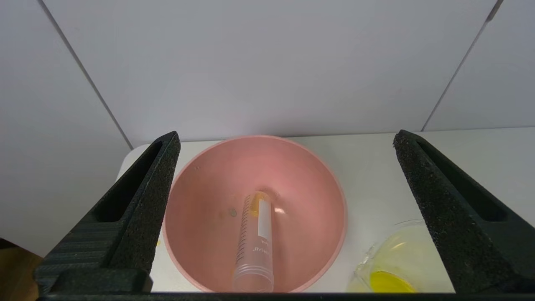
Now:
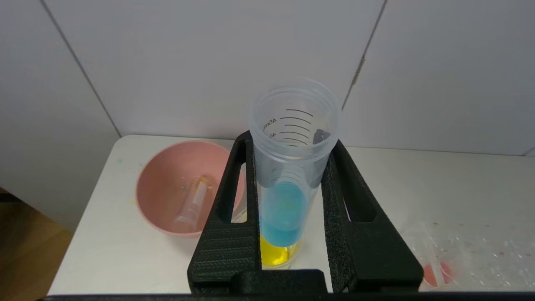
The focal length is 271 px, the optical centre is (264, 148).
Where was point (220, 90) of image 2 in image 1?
[278, 55]
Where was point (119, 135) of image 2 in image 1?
[130, 147]
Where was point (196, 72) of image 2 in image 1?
[243, 25]
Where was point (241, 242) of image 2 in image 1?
on the gripper
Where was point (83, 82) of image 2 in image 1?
[70, 63]
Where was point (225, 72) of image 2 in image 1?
[289, 19]
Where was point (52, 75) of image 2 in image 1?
[21, 54]
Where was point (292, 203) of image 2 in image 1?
moved
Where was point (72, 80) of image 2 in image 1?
[54, 61]
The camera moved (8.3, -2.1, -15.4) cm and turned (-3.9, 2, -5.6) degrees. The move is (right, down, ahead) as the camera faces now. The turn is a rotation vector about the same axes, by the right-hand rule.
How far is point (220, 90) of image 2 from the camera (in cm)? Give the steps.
Match in image 1: (278, 55)
Lens distortion: small
Without the rotation = (278, 55) rotated by (3.9, -2, 5.6) degrees = (279, 35)
Disparity in x = 279 - 220 = 59 px
Pixels from centre = 279 - 264 = 15 px
Depth = (focal length × move right - pixels from centre × move ahead) / disparity = (271 × 8.3 - 15 × (-15.4)) / 59 = (2249.3 - (-231)) / 59 = 2480.3 / 59 = 42.0 cm
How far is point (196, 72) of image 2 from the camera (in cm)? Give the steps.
Match in image 1: (243, 25)
Lens distortion: small
Without the rotation = (243, 25) rotated by (3.9, -2, 5.6) degrees = (246, 0)
Disparity in y = 0 - 72 = -72 px
Pixels from centre = 0 - 148 = -148 px
Depth = (focal length × move down - pixels from centre × move ahead) / disparity = (271 × (-2.1) - (-148) × (-15.4)) / (-72) = (-569.1 - 2279.2) / (-72) = -2848.3 / (-72) = 39.6 cm
